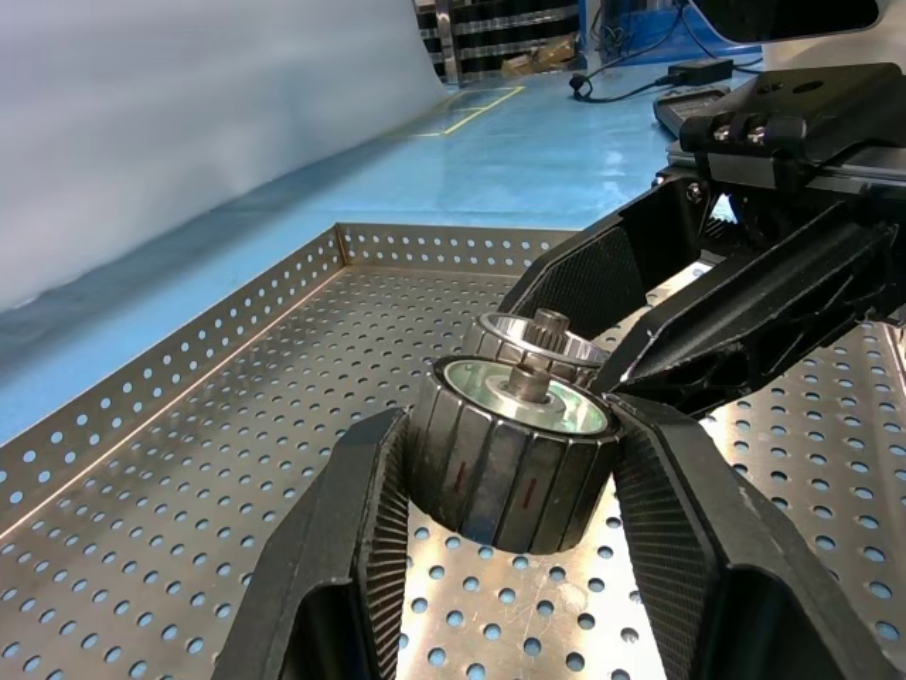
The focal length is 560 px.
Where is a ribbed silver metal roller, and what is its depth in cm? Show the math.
Location: (511, 452)
Edges: (410, 424), (603, 486)
Span in the image = √((603 - 410)² + (486 - 424)²) = 203 px
True span ≈ 3.2 cm
Depth = focal length × true span / span in the image = 560 × 3.2 / 203 = 8.8 cm
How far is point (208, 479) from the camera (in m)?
0.28
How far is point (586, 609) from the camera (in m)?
0.20
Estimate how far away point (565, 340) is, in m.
0.10
